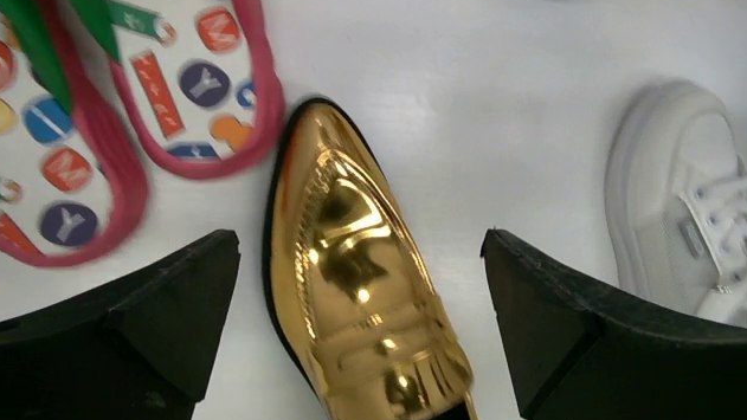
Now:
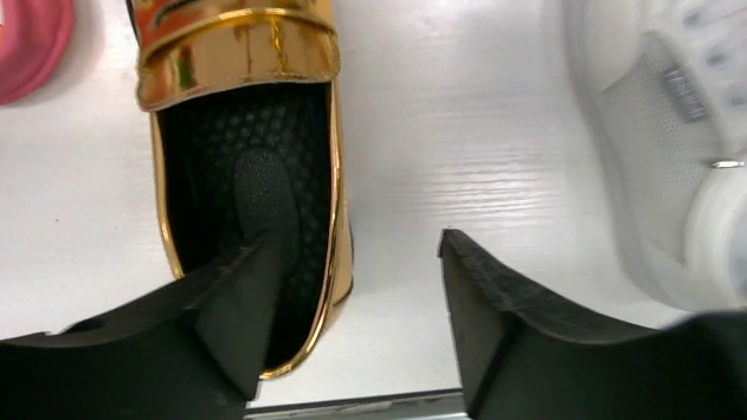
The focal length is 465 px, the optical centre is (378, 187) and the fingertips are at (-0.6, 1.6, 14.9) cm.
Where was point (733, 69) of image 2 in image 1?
[723, 229]
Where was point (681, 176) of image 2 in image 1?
[687, 292]
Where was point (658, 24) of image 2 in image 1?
[679, 192]
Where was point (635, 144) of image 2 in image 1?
[652, 266]
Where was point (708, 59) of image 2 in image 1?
[709, 220]
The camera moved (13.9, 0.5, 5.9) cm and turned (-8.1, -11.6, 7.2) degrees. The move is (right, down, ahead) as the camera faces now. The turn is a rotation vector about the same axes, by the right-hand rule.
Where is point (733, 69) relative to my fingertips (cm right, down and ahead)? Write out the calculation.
Same point in image 1: (723, 229)
Lens distortion: small
Corrected for the turn = (723, 229) rotated by (8.1, 11.6, -7.2) degrees = (898, 105)
Shift in x = 898 - 733 = 165 px
Pixels from centre = 898 - 378 = 520 px
Depth = (focal length * move right - pixels from centre * move ahead) / shift = (465 * 13.9 - 520 * 5.9) / 165 = (6463.5 - 3068) / 165 = 3395.5 / 165 = 20.6 cm
Right of the camera ≈ 16.0 cm
Down from the camera ≈ -5.3 cm
From the fingertips = (right, down, depth) - fingertips = (16.0, -5.3, 20.6) - (-0.6, 1.6, 14.9) = (16.6, -6.9, 5.7) cm
Would closing now pinch that exact spot? no
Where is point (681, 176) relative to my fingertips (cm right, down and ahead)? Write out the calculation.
Same point in image 1: (687, 292)
Lens distortion: small
Corrected for the turn = (687, 292) rotated by (8.1, 11.6, -7.2) degrees = (848, 185)
Shift in x = 848 - 681 = 167 px
Pixels from centre = 848 - 378 = 470 px
Depth = (focal length * move right - pixels from centre * move ahead) / shift = (465 * 13.9 - 470 * 5.9) / 167 = (6463.5 - 2773) / 167 = 3690.5 / 167 = 22.1 cm
Right of the camera ≈ 14.6 cm
Down from the camera ≈ -0.5 cm
From the fingertips = (right, down, depth) - fingertips = (14.6, -0.5, 22.1) - (-0.6, 1.6, 14.9) = (15.2, -2.1, 7.2) cm
Would closing now pinch that exact spot? no
